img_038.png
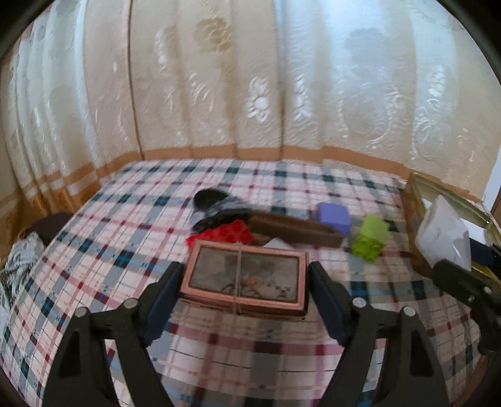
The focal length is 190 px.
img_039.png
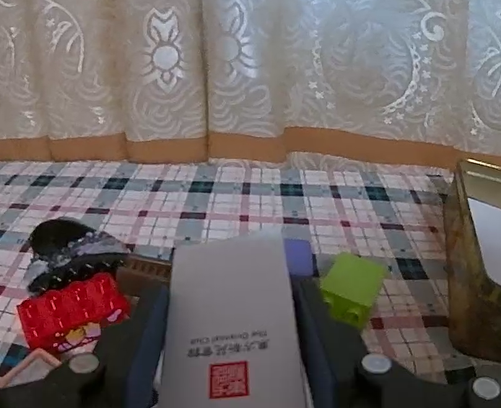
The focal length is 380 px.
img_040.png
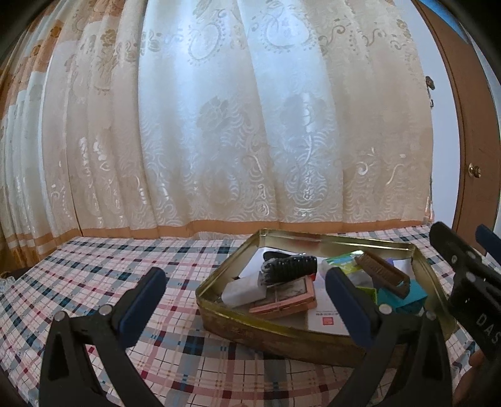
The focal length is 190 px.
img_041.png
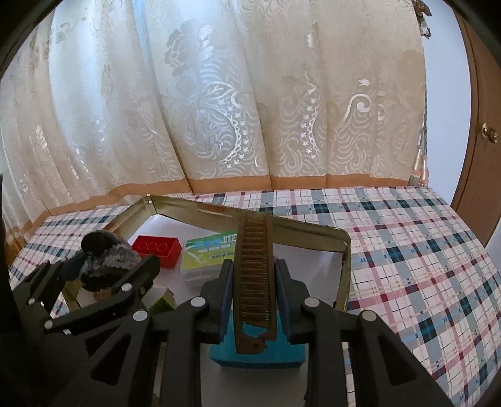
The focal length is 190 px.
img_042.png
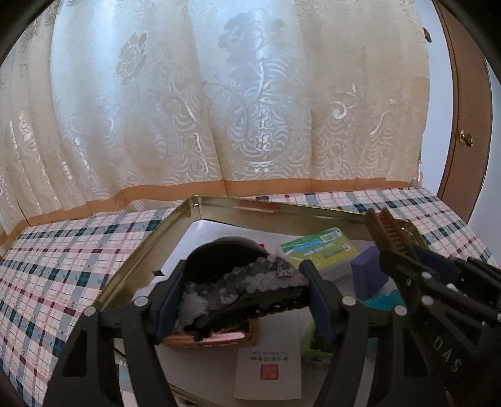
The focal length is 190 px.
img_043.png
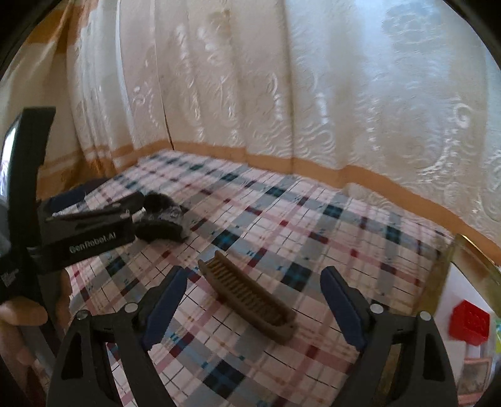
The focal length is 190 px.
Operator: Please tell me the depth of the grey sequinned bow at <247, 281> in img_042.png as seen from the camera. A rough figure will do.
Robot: Approximately 4 in
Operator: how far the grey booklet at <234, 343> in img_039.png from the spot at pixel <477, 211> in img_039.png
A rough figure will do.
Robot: Approximately 12 in
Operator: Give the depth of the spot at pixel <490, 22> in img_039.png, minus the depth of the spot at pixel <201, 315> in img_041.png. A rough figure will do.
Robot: 10 in
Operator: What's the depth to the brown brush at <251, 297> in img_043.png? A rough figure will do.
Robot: Approximately 5 in
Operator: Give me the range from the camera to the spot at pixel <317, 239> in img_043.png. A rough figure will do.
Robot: Approximately 8 in
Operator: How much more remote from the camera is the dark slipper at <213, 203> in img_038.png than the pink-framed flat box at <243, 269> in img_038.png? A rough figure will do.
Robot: Approximately 4 in
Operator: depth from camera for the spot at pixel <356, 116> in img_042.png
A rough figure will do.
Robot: Approximately 10 in
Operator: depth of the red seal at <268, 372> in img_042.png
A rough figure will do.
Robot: Approximately 3 in
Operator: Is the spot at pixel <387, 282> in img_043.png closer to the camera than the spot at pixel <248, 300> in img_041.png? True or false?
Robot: False
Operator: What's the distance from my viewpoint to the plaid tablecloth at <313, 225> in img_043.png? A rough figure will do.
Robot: Approximately 8 in
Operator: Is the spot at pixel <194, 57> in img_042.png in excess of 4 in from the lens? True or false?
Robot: True
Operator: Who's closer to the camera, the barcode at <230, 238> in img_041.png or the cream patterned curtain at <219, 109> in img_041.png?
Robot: The barcode
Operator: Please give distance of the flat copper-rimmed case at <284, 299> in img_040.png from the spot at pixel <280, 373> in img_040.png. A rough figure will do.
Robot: Approximately 3 in
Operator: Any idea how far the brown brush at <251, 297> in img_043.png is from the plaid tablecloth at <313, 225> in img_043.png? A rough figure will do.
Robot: Approximately 5 in
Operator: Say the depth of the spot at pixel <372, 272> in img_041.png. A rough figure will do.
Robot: Approximately 7 in
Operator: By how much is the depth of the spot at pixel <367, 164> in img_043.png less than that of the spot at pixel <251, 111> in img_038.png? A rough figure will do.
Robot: 3 in
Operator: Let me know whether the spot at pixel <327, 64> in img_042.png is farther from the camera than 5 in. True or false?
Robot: True
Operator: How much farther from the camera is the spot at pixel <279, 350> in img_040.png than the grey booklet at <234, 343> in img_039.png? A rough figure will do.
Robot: 2 in
